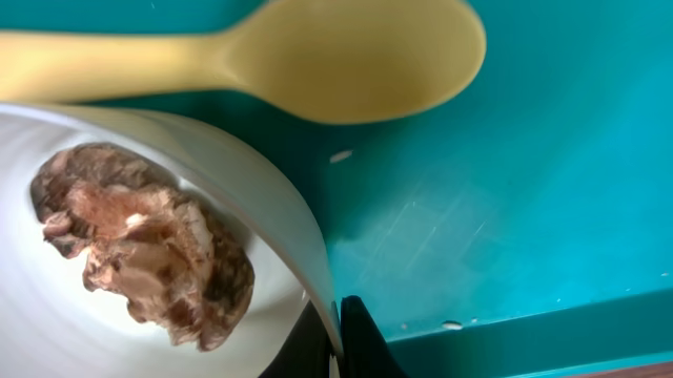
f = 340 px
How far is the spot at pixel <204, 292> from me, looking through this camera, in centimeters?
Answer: around 9.7 centimeters
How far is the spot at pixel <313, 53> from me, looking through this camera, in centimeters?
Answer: around 8.2 centimeters
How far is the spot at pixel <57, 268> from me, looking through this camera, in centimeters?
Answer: around 11.2 centimeters
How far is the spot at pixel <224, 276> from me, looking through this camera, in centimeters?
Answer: around 10.0 centimeters
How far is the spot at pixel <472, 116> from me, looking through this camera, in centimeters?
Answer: around 9.0 centimeters
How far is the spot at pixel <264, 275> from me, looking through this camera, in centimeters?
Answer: around 11.1 centimeters
